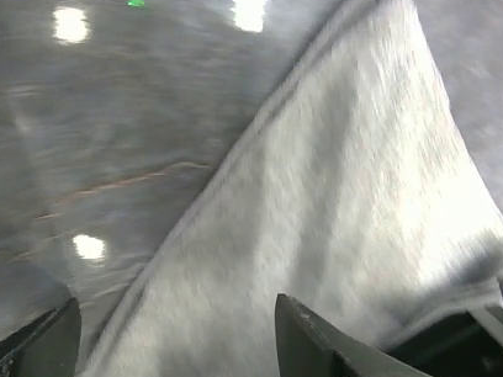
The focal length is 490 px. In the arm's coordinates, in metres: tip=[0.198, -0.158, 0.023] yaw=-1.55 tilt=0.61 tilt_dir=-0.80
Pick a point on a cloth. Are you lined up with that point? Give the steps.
Cloth: at (350, 205)
Where the gripper would land if lowered vertically: (151, 282)
Gap right in the image: about 0.085 m
Gap up in the image: about 0.013 m
Image right, in the arm's axes = (cos(yaw), sin(yaw)) = (cos(-1.55), sin(-1.55)) = (0.021, -1.000)
Image up, in the arm's axes = (-sin(yaw), cos(yaw)) = (1.000, 0.021)
Move = gap right * image right + gap up * image up = 0.085 * (0.021, -1.000) + 0.013 * (1.000, 0.021) = (0.015, -0.085) m
Goal = tip + move = (0.198, -0.158) + (0.015, -0.085) = (0.213, -0.243) m
Distance to move = sqrt(0.015^2 + (-0.085)^2) = 0.086 m
Lined up (within 0.02 m)? 0.086 >= 0.02, so no
